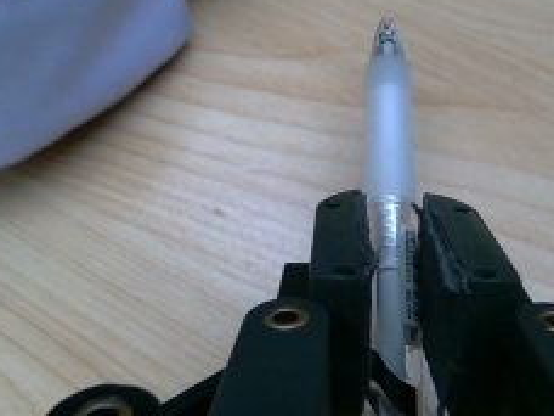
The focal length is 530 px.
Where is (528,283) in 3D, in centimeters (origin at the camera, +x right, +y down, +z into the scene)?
(6.2, 1.8, 12.2)

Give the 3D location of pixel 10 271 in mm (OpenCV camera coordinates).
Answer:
(-63, 15, 136)

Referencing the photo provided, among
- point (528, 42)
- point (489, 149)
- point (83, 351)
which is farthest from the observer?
point (528, 42)

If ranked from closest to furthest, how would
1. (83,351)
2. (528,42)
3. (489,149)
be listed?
(83,351) < (489,149) < (528,42)

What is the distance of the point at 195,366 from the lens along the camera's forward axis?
4.69 inches

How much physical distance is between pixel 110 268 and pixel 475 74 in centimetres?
12.0

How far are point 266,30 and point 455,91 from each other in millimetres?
65

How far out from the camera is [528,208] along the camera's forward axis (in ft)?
0.436

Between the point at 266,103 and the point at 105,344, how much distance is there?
0.079m

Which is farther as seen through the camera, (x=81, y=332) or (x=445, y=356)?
(x=81, y=332)

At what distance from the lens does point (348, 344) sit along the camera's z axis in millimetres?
77

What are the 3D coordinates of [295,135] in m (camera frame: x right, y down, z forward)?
(0.006, -0.021, 0.152)

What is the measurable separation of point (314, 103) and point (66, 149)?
2.76 inches

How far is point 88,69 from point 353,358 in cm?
10.1

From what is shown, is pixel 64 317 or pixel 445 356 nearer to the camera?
pixel 445 356

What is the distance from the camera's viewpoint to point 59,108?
135 millimetres

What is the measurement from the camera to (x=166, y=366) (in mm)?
120

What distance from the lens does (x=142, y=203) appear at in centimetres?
14.3

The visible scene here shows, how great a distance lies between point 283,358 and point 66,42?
0.101m

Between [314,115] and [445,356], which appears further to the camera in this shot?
[314,115]

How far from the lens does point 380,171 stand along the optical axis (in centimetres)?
11.4

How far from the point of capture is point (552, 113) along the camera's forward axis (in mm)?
150

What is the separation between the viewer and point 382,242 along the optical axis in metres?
0.100
